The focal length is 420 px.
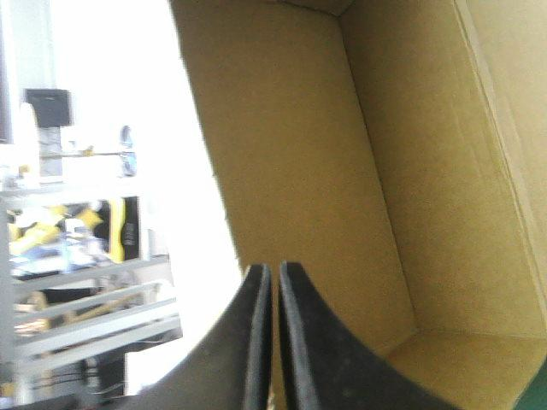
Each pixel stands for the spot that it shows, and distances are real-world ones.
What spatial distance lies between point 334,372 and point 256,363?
0.013 m

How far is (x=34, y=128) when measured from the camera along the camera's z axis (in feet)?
11.539

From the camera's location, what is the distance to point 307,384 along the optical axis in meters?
0.065

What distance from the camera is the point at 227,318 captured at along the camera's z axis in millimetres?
87

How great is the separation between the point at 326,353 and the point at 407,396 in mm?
17

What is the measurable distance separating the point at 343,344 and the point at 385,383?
0.045 feet

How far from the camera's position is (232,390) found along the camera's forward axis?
62 millimetres

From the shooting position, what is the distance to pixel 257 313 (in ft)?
0.291

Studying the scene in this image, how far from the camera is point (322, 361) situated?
0.233ft

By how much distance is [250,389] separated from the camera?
6.4cm

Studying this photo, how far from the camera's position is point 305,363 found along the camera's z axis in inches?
2.79

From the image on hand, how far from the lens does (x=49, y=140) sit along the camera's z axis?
3.557 m

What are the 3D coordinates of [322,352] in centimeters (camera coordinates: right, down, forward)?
(0.9, 2.9, 7.4)

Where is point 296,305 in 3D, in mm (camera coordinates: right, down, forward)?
(6, 26, 91)

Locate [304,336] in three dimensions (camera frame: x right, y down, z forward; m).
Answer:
(0.007, 0.029, 0.080)

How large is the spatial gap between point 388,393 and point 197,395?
2.7 cm

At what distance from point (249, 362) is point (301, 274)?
0.038 meters
